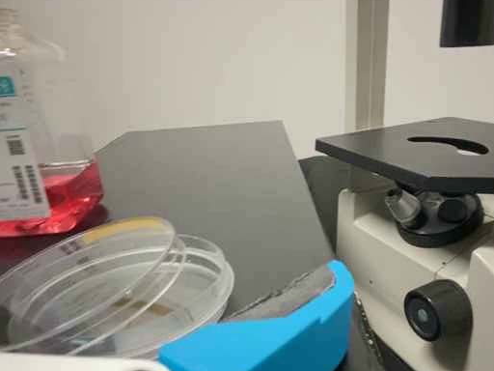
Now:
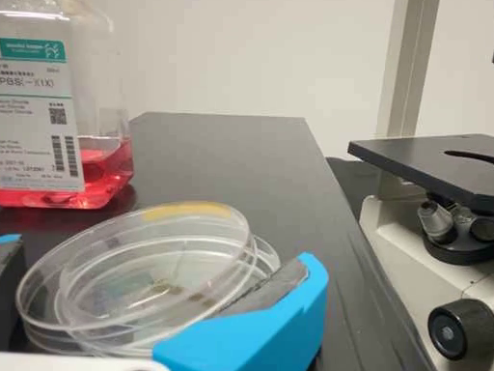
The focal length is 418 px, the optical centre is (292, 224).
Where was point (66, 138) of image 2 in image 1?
[26, 167]
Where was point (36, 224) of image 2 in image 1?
[6, 252]
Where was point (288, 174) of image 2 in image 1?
[257, 177]
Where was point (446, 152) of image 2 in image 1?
[408, 139]
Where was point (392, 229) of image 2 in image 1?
[368, 220]
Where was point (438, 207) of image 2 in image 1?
[403, 193]
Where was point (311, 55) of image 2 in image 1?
[287, 58]
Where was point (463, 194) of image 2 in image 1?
[417, 178]
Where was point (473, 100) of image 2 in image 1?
[453, 84]
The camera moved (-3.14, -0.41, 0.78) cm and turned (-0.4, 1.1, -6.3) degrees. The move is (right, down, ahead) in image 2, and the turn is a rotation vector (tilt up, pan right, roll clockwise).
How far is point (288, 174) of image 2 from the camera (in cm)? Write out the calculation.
Match in image 1: (257, 177)
Lens distortion: small
Without the rotation = (257, 177) rotated by (0.4, -1.1, 6.3) degrees = (254, 170)
Parallax in x = 254 − 288 = -34 px
Pixels from centre = 254 − 292 = -38 px
Depth = (focal length × move right − pixels from centre × move ahead) / parallax = (418 × (-3.14) − (-38) × 0.78) / (-34) = (-1312.52 − (-29.64)) / (-34) = -1282.88 / (-34) = 37.7 cm
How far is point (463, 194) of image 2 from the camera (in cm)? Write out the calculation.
Match in image 1: (417, 178)
Lens distortion: small
Without the rotation = (417, 178) rotated by (0.4, -1.1, 6.3) degrees = (413, 189)
Parallax in x = 413 − 463 = -50 px
Pixels from centre = 413 − 292 = 121 px
Depth = (focal length × move right − pixels from centre × move ahead) / parallax = (418 × (-3.14) − 121 × 0.78) / (-50) = (-1312.52 − 94.38) / (-50) = -1406.9 / (-50) = 28.1 cm
